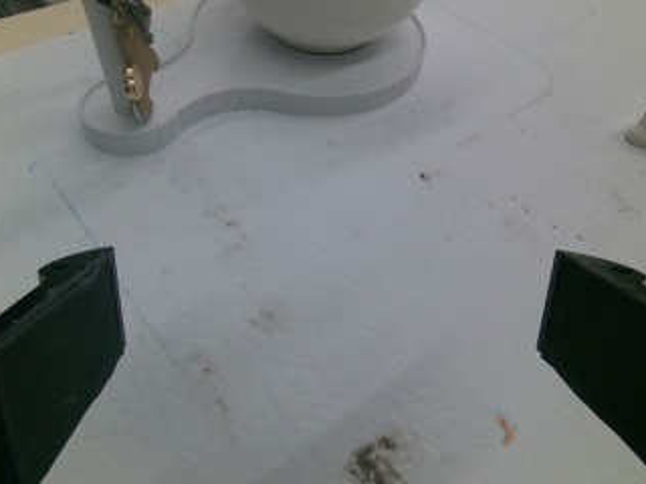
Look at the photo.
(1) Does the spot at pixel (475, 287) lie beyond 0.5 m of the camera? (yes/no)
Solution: No
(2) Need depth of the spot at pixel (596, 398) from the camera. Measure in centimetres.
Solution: 8.6
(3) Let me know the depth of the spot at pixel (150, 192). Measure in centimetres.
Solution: 22.9
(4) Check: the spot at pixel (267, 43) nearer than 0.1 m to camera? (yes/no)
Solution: No
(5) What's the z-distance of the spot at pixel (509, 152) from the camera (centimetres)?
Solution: 28.3
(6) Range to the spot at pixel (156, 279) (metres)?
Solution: 0.201
